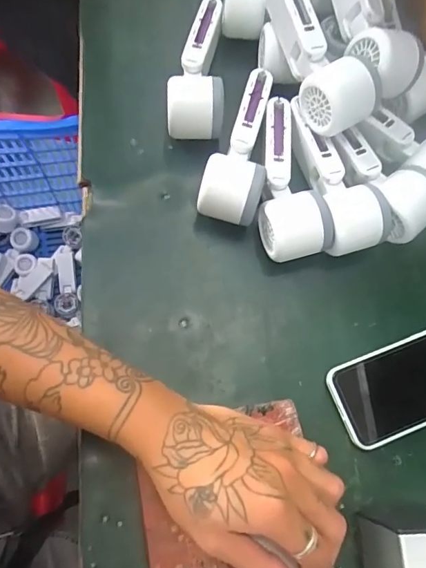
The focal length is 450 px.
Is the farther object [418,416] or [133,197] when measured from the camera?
[133,197]

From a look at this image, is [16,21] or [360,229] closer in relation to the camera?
[360,229]

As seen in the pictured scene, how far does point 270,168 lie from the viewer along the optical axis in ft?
1.380

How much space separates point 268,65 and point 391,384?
0.343 m

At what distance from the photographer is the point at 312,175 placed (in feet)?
1.474

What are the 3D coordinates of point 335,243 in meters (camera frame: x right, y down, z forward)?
(0.113, -0.037, 0.416)

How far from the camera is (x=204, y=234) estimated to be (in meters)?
0.440

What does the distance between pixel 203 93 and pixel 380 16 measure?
0.189 m

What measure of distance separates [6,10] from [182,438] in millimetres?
746

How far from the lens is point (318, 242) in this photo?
0.410 metres

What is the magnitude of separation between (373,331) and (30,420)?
1.307ft

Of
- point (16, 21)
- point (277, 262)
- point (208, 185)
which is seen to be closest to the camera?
point (208, 185)

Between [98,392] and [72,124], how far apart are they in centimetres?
67.6

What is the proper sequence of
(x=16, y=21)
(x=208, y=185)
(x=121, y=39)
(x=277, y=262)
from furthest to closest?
(x=16, y=21)
(x=121, y=39)
(x=277, y=262)
(x=208, y=185)

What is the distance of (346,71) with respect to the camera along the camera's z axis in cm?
40.3

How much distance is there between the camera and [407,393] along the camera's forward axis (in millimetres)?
402

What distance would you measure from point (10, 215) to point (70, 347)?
92.2 centimetres

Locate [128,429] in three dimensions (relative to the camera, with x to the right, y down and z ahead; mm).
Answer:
(-57, 98, 299)

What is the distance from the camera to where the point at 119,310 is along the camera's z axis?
41.9 cm

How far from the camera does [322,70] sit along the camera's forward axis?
40.6 centimetres

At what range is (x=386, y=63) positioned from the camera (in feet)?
1.348

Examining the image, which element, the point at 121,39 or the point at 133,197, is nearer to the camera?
the point at 133,197

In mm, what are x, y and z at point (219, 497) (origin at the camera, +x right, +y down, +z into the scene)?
(4, 132, 276)
